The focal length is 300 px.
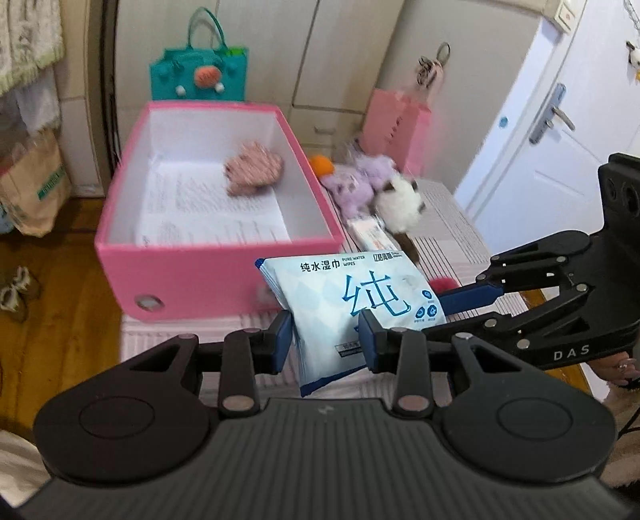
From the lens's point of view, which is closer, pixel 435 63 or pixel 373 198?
pixel 373 198

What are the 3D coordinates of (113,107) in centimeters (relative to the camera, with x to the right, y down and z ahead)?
(-81.0, -54.1, 84.3)

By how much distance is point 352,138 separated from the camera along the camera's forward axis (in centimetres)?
126.8

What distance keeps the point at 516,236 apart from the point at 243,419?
4.252 ft

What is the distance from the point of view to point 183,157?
0.429 meters

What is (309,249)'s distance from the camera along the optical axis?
0.246 meters

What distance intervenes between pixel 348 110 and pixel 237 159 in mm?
962

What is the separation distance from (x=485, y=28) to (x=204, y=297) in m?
0.975

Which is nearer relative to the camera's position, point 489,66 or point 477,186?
point 489,66

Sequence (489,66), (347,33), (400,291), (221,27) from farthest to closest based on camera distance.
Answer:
(347,33) → (221,27) → (489,66) → (400,291)

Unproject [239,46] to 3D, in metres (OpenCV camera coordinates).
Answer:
(-0.295, -0.709, 0.853)

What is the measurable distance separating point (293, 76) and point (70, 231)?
1181 millimetres

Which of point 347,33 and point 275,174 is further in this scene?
point 347,33

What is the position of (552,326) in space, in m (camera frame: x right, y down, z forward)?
(0.117, 0.041, 0.116)

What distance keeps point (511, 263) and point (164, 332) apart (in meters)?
0.315

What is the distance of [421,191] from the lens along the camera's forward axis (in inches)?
23.53

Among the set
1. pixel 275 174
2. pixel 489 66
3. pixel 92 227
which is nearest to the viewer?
pixel 275 174

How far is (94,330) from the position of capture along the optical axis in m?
0.777

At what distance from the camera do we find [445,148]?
847 millimetres

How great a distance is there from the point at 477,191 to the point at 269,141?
2.233 feet

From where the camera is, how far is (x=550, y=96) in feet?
1.928

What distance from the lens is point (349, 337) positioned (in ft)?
0.530

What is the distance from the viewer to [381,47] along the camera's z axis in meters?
1.025
